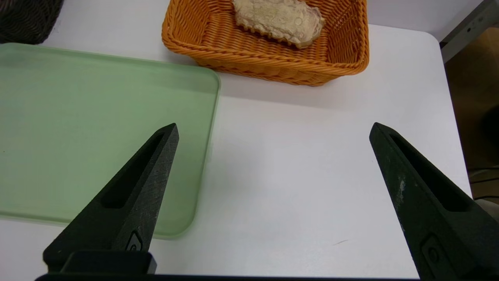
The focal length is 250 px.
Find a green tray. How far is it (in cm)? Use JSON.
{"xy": [87, 102], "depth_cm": 39.5}
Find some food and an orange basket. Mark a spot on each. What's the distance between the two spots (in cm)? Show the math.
Food: at (285, 20), depth ~ 41.3 cm
Orange basket: at (201, 34), depth ~ 44.5 cm
Gap in the image plane ~ 14.3 cm
Depth gap = 44.5 - 41.3 = 3.2 cm
Total distance = sqrt(gap in the image plane**2 + depth gap**2) = sqrt(14.3**2 + 3.2**2) = 14.7 cm
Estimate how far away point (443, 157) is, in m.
0.399
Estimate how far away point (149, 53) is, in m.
0.442
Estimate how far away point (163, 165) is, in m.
0.100
